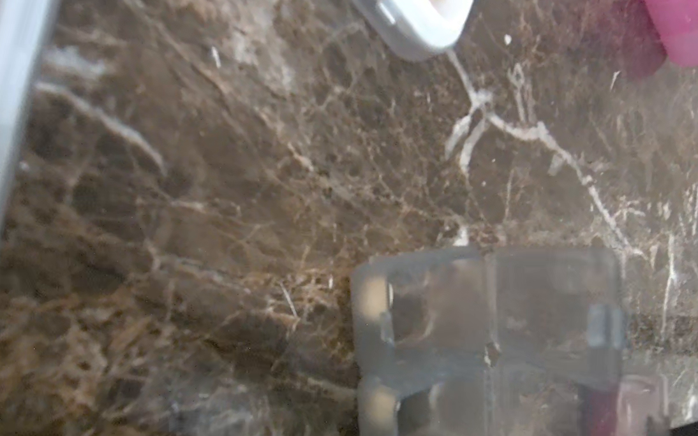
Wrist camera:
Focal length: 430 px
[request] For the log: distance between pixel (244, 12) and pixel (621, 11)? Answer in m. Tell me briefly.
[reply] Best guess: 0.226 m.
[request] Of pixel (360, 392) and pixel (94, 37), is the latter farther from the camera? Reply YES or NO.
[reply] NO
[request] From this vantage point, how far off is pixel (621, 11)? Answer in m. Tell me briefly.
[reply] It's roughly 0.245 m from the lens.
[request] How far do you reckon pixel (360, 392) is from pixel (73, 301)? Answer in m. Tell me briefly.
[reply] About 0.073 m apart.
[request] Taking depth into account, what's the distance between pixel (439, 252) and pixel (94, 37)? Answer in m. Tell me briefly.
[reply] approx 0.094 m
[request] Depth of pixel (289, 170) from the viewer? Answer in m. Tell me briefly.
[reply] Its depth is about 0.107 m.
[request] Is pixel (73, 301) farther from the camera than pixel (244, 12)? Reply YES or NO.
[reply] NO
